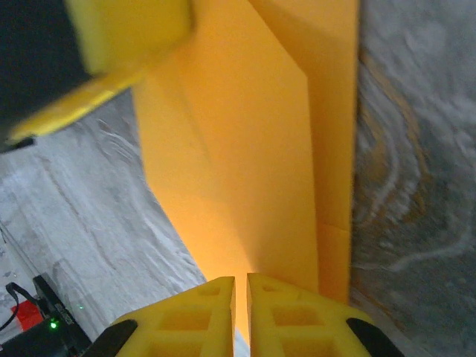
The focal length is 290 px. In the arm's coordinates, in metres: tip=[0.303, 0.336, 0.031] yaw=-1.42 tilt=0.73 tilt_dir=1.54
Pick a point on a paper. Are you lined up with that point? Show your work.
Paper: pixel (253, 149)
Spot straight below the gripper: (262, 273)
Error right in the image: about -0.003 m
Error up in the image: about 0.043 m
Image right, in the arm's axes = (cos(yaw), sin(yaw)) = (cos(-1.42), sin(-1.42)) = (0.150, -0.989)
Image up, in the arm's axes = (-sin(yaw), cos(yaw)) = (0.989, 0.150)
Move = error right * image right + error up * image up = -0.003 * (0.150, -0.989) + 0.043 * (0.989, 0.150) = (0.042, 0.009) m
Target = tip + move = (0.303, 0.336) + (0.042, 0.009) = (0.345, 0.345) m
Distance to move = sqrt(0.042^2 + 0.009^2) = 0.043 m
Lined up (within 0.02 m)? 0.043 >= 0.02, so no
